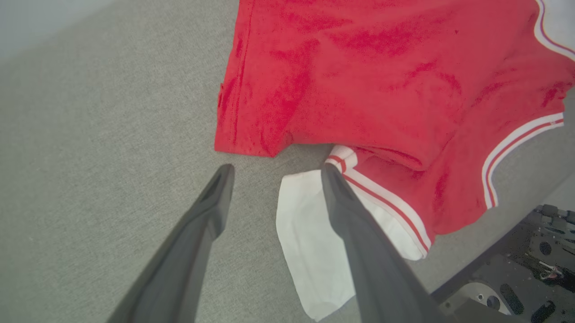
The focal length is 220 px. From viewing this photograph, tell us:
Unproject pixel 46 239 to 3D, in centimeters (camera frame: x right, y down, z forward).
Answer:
(-23.9, 8.4, 20.2)

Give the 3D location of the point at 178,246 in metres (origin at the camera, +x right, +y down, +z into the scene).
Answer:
(-0.033, 0.028, 0.065)

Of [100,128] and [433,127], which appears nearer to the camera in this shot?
[433,127]

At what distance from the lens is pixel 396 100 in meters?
0.199

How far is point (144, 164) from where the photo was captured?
216 millimetres

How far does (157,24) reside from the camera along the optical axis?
0.266m

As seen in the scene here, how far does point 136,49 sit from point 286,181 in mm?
245

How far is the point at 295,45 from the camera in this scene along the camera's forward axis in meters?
0.234

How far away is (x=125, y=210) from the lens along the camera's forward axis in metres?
0.206

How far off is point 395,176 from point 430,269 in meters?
0.095

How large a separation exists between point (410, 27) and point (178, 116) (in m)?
0.261

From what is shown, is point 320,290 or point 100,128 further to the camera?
point 100,128

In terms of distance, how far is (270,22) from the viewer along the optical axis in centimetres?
24.4

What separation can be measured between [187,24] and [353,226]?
0.980ft

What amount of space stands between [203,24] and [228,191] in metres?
0.251

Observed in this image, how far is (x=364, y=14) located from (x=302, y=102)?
0.131 m

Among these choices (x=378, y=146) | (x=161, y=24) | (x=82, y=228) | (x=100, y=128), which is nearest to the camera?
(x=378, y=146)

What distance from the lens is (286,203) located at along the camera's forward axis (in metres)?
0.192

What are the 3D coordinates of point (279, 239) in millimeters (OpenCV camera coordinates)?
(-7, 79, 202)

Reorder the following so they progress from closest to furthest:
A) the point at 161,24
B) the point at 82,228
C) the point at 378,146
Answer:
the point at 378,146
the point at 82,228
the point at 161,24

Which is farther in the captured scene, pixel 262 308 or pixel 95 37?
pixel 95 37

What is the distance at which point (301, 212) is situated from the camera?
0.195m

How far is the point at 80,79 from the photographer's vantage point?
0.250 m
